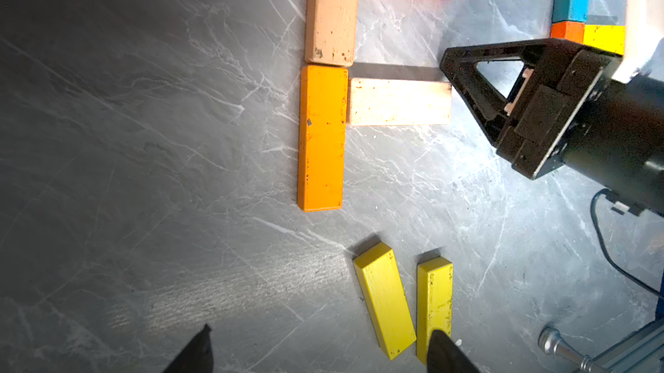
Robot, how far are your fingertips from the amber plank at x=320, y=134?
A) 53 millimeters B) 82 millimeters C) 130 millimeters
C)
